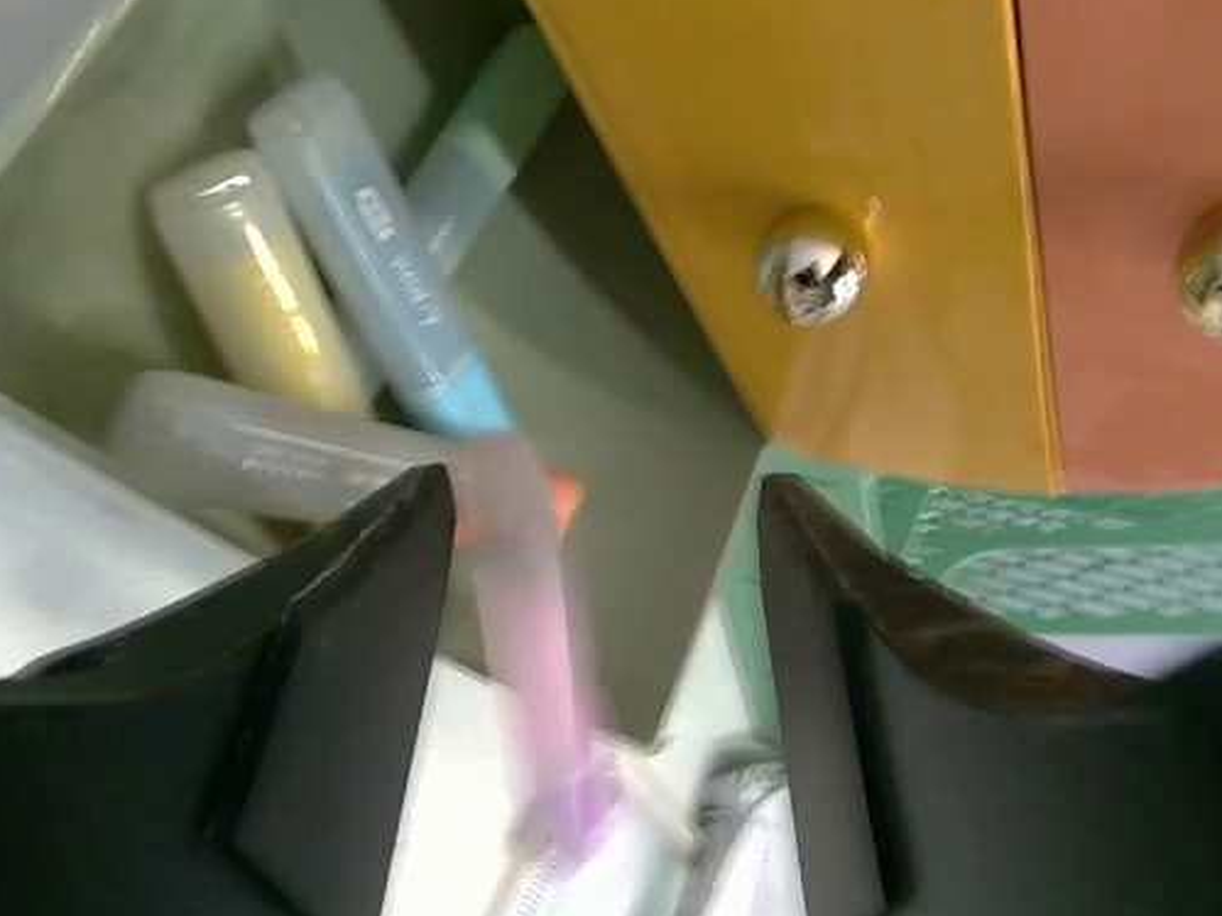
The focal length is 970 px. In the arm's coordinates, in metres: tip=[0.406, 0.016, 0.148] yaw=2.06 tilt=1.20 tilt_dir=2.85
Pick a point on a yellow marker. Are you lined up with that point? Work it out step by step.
Yellow marker: at (263, 285)
Going straight down, the gripper lands at: (275, 437)
Gap right in the image: about 0.005 m
Gap up in the image: about 0.029 m
Image right, in the arm's axes = (cos(yaw), sin(yaw)) = (cos(2.06), sin(2.06)) = (-0.470, 0.883)
Image up, in the arm's axes = (-sin(yaw), cos(yaw)) = (-0.883, -0.470)
Move = gap right * image right + gap up * image up = 0.005 * (-0.470, 0.883) + 0.029 * (-0.883, -0.470) = (-0.028, -0.009) m
Goal = tip + move = (0.406, 0.016) + (-0.028, -0.009) = (0.378, 0.007) m
Distance to move = sqrt((-0.028)^2 + (-0.009)^2) = 0.029 m
Lined up (within 0.02 m)? 0.029 >= 0.02, so no
